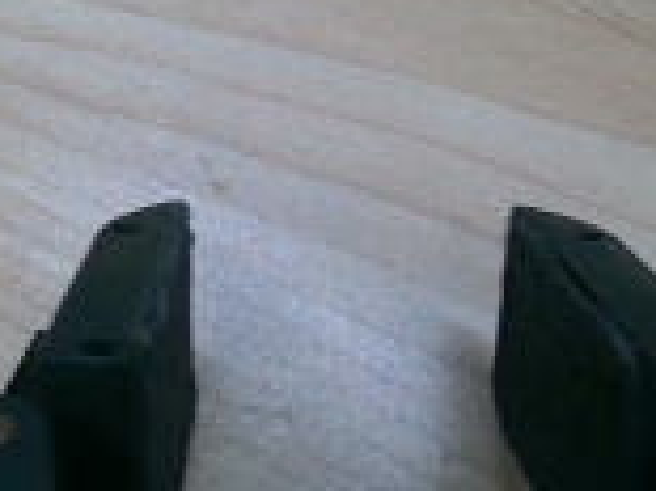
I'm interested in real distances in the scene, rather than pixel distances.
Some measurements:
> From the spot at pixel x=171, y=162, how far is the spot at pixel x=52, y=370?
Approximately 59 mm.
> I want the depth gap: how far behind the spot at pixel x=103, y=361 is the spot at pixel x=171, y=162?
Approximately 55 mm.
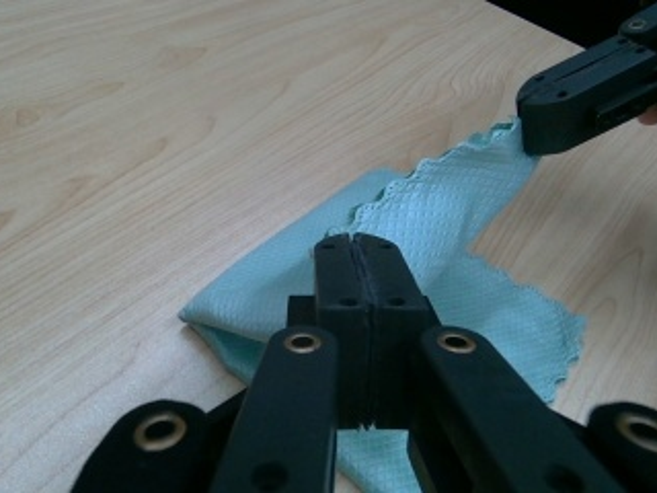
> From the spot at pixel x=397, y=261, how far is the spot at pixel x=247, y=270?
Approximately 110 mm.
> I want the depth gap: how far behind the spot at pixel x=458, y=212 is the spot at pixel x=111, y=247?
Approximately 49 mm.
